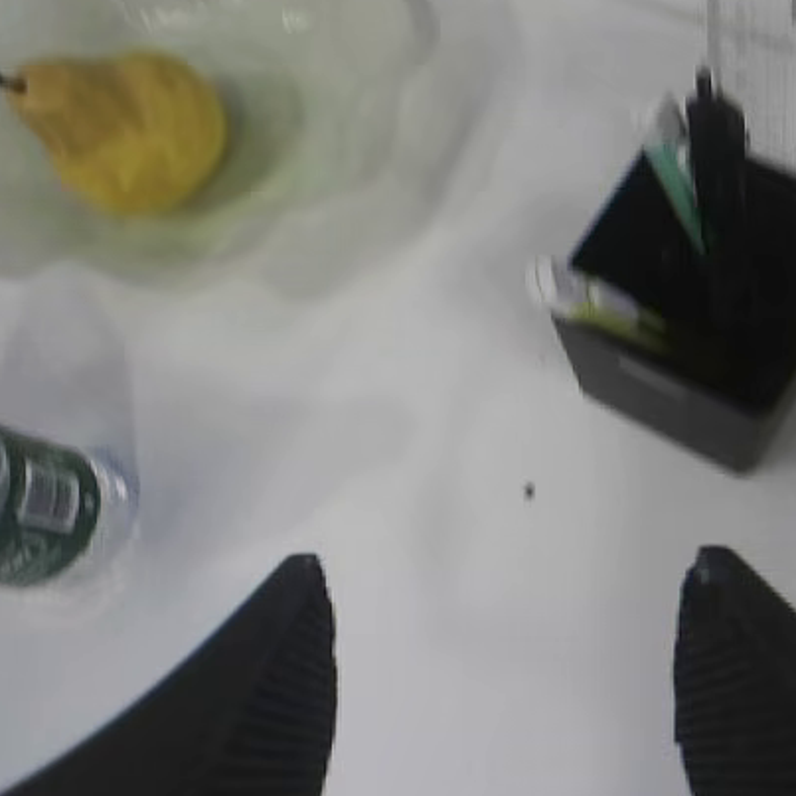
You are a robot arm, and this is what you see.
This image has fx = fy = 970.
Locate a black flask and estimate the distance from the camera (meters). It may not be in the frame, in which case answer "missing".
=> missing
